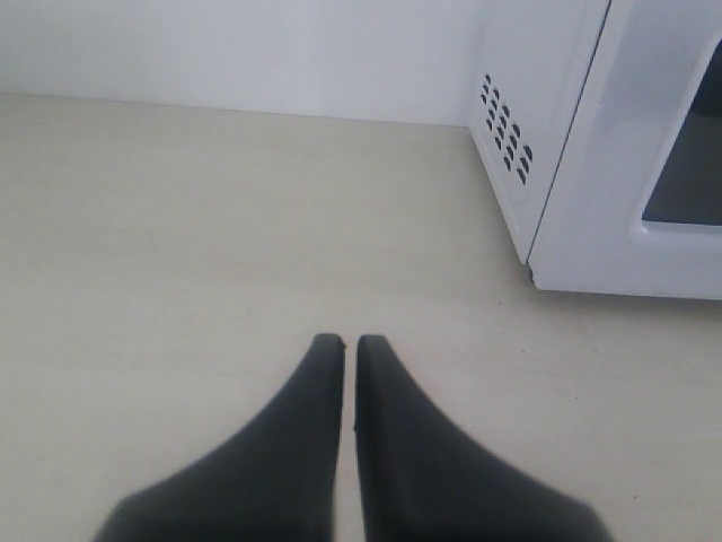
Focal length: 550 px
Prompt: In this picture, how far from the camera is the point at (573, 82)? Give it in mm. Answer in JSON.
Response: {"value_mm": 339}

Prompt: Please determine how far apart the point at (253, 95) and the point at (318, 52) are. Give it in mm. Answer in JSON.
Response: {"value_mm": 90}

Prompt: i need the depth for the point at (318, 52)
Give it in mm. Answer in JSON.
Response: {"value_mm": 602}

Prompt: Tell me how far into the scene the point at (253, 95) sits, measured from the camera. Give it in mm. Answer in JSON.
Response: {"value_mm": 631}

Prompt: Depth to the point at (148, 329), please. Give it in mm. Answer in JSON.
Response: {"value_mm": 364}

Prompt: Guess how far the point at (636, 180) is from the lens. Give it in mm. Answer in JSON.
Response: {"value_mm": 332}

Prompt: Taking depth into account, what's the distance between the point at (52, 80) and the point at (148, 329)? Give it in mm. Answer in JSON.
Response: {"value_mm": 403}

